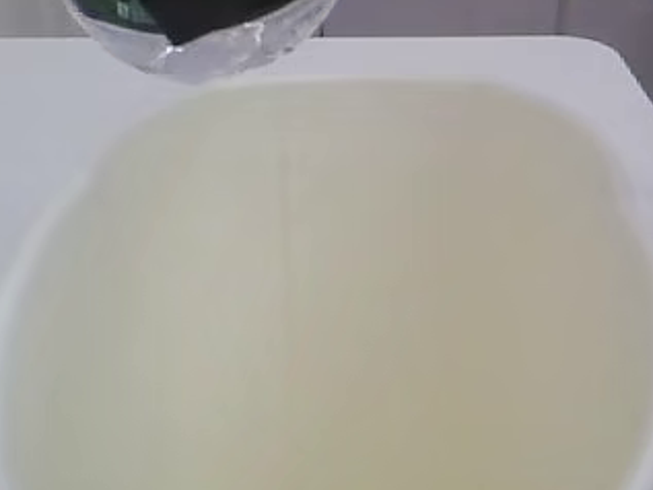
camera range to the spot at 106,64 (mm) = 504
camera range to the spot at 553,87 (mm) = 476
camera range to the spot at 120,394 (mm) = 109
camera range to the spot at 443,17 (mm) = 1687
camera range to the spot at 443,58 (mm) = 511
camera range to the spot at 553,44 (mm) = 524
